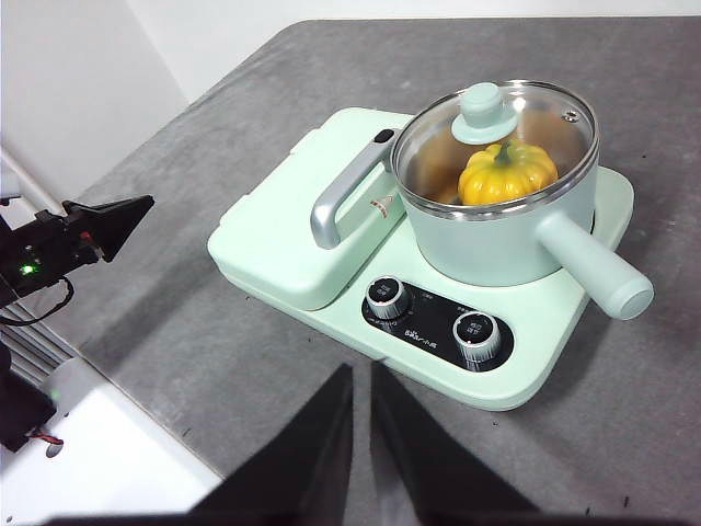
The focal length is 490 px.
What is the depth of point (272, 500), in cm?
6.8
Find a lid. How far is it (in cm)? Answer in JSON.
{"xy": [439, 145], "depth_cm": 43.8}
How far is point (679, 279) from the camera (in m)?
0.417
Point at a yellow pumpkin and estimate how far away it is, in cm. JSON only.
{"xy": [509, 170], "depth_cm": 41.2}
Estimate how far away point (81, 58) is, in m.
1.352
